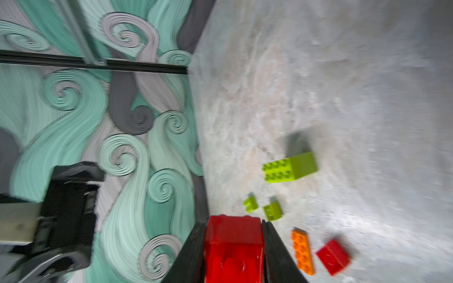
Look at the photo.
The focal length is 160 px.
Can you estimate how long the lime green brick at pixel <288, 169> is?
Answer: 7.8 centimeters
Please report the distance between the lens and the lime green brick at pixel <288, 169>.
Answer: 22.7 centimeters
